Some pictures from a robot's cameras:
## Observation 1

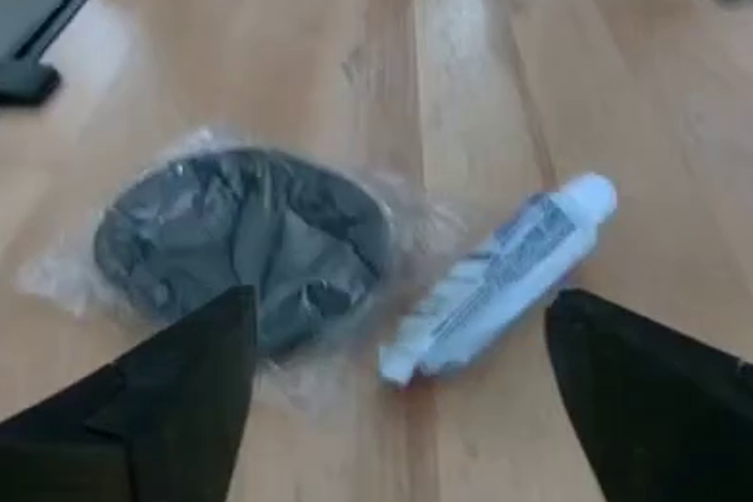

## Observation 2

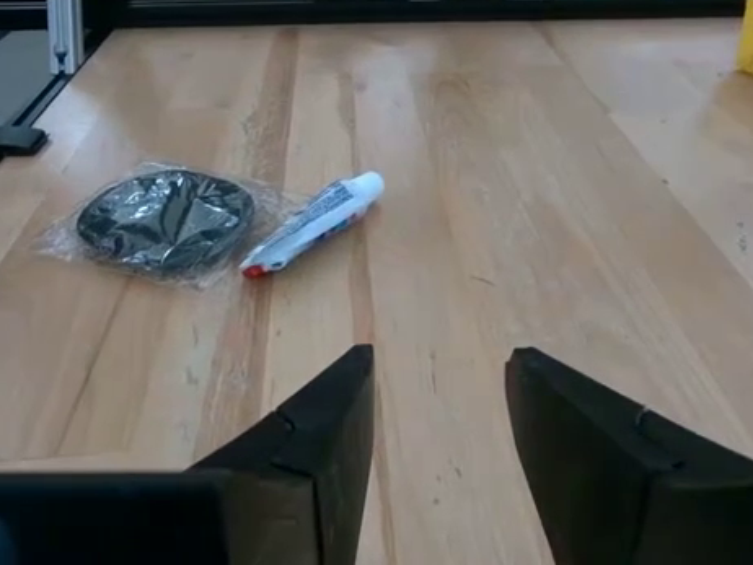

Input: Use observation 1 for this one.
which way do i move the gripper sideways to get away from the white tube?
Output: Left.
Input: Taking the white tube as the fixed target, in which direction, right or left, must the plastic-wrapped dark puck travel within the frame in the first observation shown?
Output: Right.
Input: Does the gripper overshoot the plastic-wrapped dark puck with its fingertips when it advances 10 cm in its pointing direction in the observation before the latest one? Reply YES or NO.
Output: YES.
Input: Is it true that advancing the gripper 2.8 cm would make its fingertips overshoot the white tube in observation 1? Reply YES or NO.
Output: NO.
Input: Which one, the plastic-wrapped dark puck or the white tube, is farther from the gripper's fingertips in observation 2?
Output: The plastic-wrapped dark puck.
